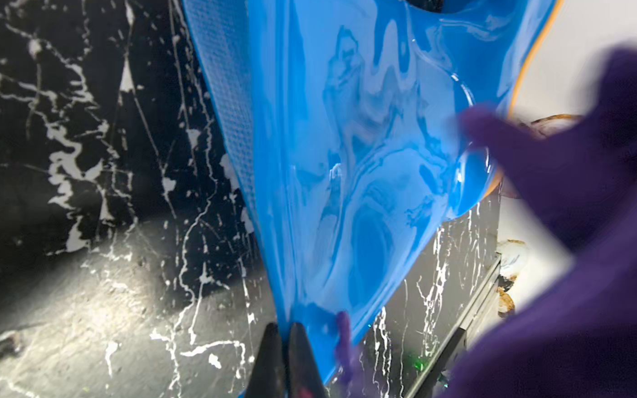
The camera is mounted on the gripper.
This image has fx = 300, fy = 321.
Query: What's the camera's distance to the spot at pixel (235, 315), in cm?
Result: 15.9
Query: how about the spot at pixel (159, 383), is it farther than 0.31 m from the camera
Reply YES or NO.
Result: NO
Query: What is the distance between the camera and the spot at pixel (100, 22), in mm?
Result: 90
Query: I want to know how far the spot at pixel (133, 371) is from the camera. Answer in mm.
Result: 123
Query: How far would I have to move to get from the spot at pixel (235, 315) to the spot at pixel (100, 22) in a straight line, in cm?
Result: 13.4
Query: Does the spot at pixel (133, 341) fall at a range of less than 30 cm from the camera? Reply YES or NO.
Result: YES
